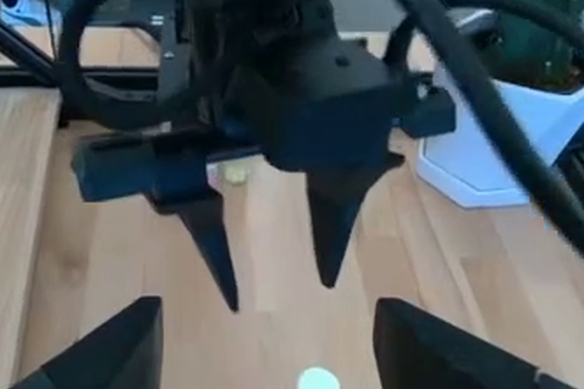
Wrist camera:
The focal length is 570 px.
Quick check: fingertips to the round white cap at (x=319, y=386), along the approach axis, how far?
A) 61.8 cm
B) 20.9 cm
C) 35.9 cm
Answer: B) 20.9 cm
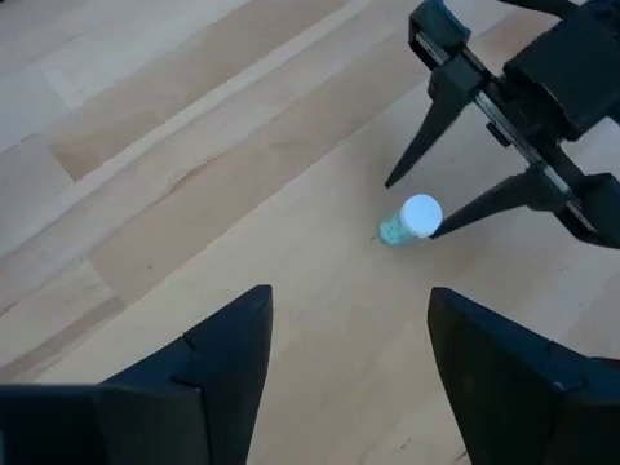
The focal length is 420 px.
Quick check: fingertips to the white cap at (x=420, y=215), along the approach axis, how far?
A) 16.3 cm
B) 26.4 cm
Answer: A) 16.3 cm
